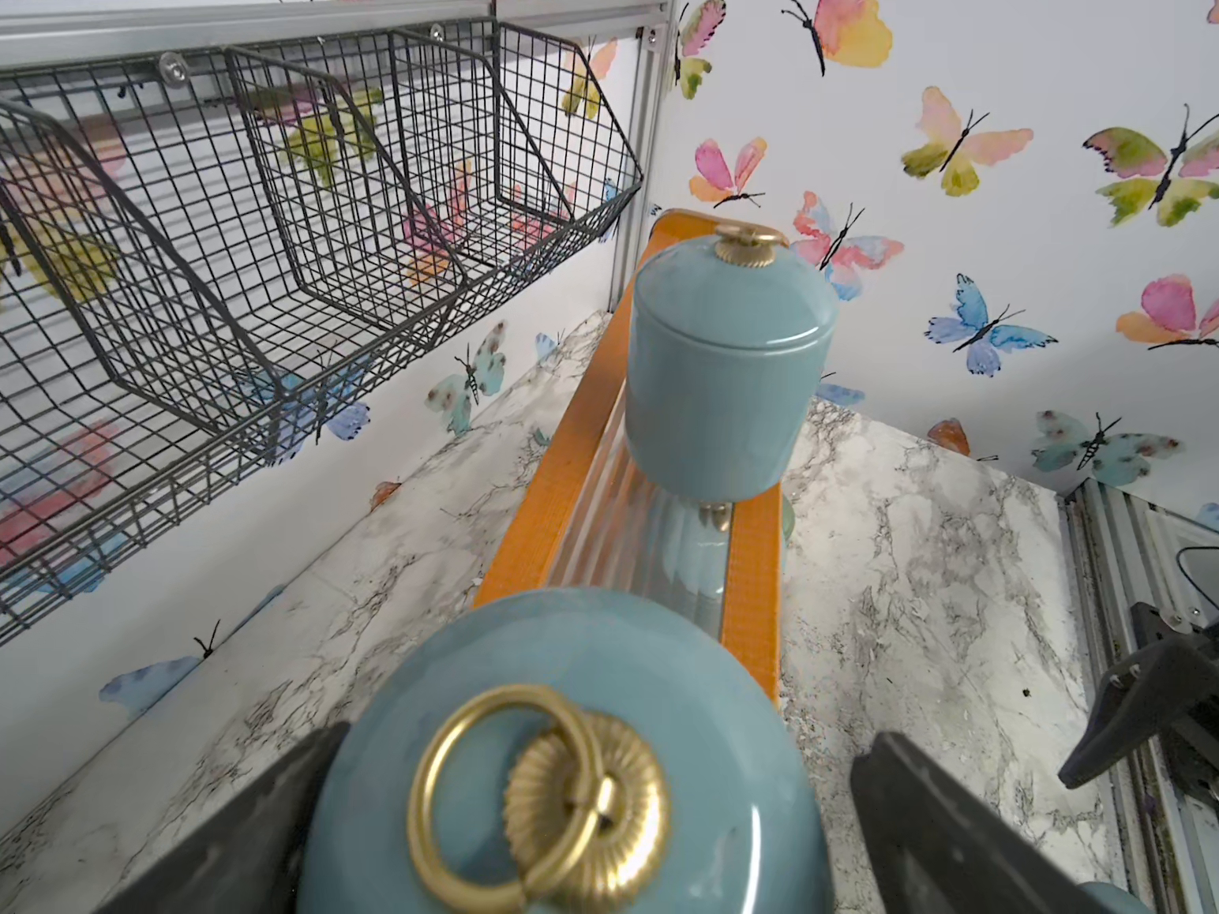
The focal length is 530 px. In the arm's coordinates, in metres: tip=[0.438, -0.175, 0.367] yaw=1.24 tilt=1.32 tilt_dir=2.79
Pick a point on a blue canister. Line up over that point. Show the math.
Blue canister: pixel (733, 313)
Going straight down, the gripper lands: below the image
Error right in the image ≈ 0.044 m
Error up in the image ≈ 0.126 m
Image right, in the arm's axes = (cos(yaw), sin(yaw)) = (cos(1.24), sin(1.24)) = (0.325, 0.946)
Image up, in the arm's axes = (-sin(yaw), cos(yaw)) = (-0.946, 0.325)
Move = error right × image right + error up × image up = 0.044 × (0.325, 0.946) + 0.126 × (-0.946, 0.325) = (-0.105, 0.083) m
New position = tip + move = (0.438, -0.175) + (-0.105, 0.083) = (0.333, -0.092) m
Length of the move = √((-0.105)² + 0.083²) = 0.134 m
Lined up already (within 0.02 m)? 0.134 ≥ 0.02, so no
